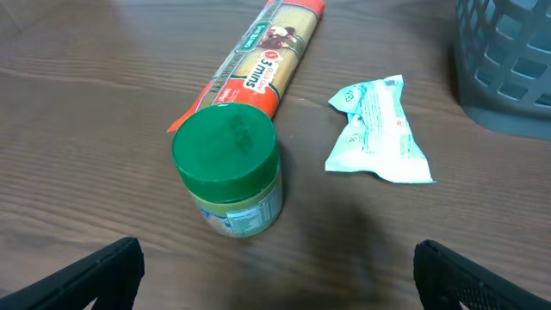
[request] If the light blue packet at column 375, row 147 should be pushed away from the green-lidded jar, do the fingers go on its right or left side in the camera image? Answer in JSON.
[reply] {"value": "left"}
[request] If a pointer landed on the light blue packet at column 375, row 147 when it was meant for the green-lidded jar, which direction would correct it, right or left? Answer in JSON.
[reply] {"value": "left"}
